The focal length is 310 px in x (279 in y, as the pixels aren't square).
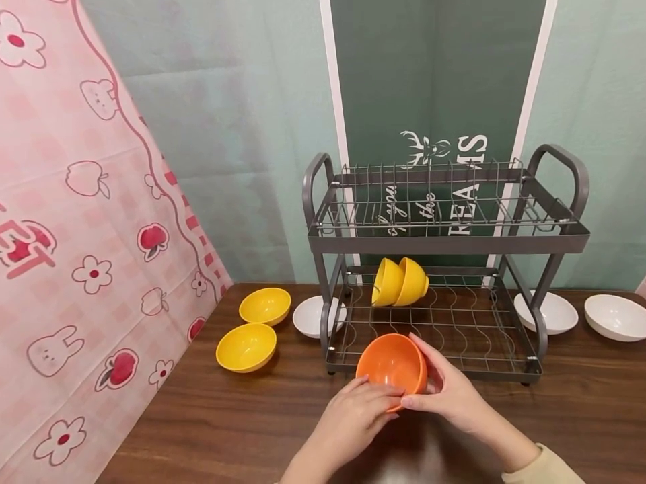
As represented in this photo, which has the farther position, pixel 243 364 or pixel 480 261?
pixel 480 261

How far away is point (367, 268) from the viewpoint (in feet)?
2.383

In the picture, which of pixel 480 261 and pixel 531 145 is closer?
pixel 531 145

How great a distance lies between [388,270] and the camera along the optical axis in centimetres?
59.6

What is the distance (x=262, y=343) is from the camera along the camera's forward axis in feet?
1.992

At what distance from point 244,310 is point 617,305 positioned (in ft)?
2.516

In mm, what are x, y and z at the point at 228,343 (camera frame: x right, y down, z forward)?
(-177, 215, 612)

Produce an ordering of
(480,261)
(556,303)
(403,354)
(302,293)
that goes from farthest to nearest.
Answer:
(302,293), (480,261), (556,303), (403,354)

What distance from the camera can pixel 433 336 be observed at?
24.56 inches

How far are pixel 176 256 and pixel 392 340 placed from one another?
0.472 metres

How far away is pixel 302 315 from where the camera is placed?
0.664m

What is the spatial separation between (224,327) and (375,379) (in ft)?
1.466

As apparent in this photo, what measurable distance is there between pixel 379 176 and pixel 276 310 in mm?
400

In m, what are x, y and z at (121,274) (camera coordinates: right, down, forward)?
(-0.335, 0.061, 0.561)

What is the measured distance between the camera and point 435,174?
1.861ft

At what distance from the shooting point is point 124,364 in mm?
559

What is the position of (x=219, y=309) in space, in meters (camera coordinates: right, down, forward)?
(-0.255, 0.186, 0.804)

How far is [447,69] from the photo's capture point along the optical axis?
47.0 cm

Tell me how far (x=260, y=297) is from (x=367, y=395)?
15.29 inches

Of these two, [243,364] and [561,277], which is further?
[561,277]

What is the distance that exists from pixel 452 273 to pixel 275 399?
45.5cm

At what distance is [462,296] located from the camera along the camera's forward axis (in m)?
0.705

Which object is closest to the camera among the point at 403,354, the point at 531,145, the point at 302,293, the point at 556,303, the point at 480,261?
the point at 403,354
